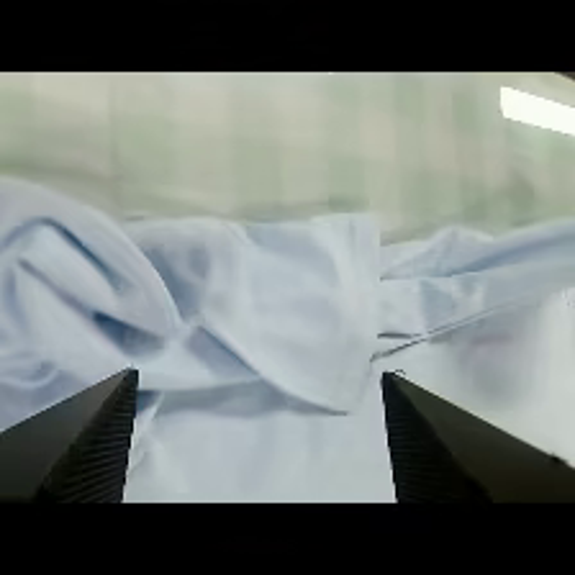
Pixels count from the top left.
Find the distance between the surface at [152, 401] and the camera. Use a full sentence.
The surface at [152, 401] lies at roughly 0.327 m from the camera.
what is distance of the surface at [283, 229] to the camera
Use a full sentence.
The z-distance from the camera to the surface at [283, 229] is 0.392 m.
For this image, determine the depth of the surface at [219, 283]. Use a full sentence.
The z-distance from the camera to the surface at [219, 283] is 0.359 m.
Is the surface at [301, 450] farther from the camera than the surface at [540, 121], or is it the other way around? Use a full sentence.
Of the surface at [301, 450] and the surface at [540, 121], the one sitting further away is the surface at [540, 121].
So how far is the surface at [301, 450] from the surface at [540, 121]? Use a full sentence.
Going straight from the surface at [301, 450] to the surface at [540, 121] covers 0.423 m.
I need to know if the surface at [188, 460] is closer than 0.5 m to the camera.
Yes.
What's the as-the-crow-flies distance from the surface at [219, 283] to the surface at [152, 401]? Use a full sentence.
From the surface at [219, 283] to the surface at [152, 401] it is 0.078 m.
